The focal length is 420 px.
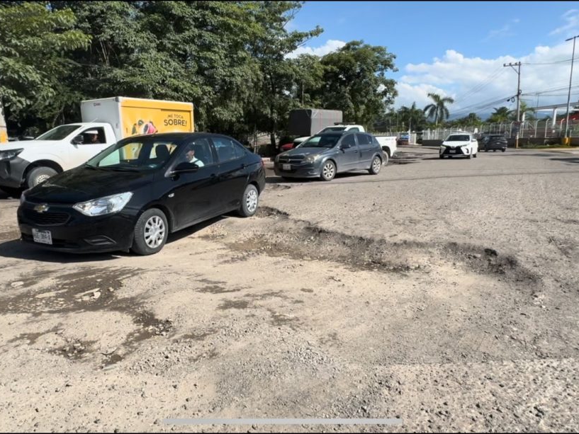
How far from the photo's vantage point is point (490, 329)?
3.24 meters

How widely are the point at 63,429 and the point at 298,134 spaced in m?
21.6

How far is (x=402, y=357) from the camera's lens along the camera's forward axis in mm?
2873

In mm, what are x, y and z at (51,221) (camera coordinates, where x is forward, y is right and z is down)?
(4905, -2759, 49)

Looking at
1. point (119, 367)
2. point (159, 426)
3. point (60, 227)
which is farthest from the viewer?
point (60, 227)

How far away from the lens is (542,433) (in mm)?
2150

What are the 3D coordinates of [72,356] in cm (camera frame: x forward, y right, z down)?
(290, -148, 96)

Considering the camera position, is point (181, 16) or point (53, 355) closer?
point (53, 355)

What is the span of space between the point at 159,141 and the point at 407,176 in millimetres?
8915

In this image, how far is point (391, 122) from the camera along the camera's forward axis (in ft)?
257

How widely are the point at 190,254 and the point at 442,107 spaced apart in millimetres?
66091

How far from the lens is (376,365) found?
280 cm

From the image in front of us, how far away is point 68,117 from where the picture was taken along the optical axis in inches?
723

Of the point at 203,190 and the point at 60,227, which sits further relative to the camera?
the point at 203,190

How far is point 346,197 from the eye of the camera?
916 cm

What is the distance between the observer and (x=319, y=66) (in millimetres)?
27161

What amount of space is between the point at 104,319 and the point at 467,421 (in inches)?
109

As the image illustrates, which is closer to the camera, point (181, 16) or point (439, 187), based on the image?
point (439, 187)

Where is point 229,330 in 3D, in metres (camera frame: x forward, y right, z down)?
(3.26, -0.46, 0.88)

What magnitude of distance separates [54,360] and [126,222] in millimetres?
2415

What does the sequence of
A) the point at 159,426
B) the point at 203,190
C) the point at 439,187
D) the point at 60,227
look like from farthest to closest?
the point at 439,187 → the point at 203,190 → the point at 60,227 → the point at 159,426

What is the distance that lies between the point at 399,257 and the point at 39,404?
156 inches

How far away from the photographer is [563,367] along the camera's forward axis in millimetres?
2702
